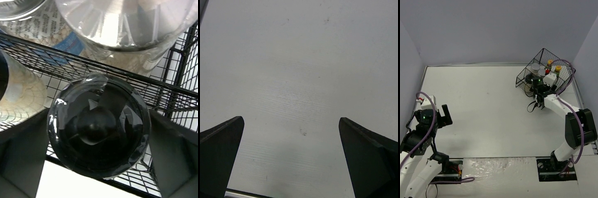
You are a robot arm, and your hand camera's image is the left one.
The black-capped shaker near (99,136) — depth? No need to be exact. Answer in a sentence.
In this image, the depth of the black-capped shaker near (99,136) is roughly 10cm.
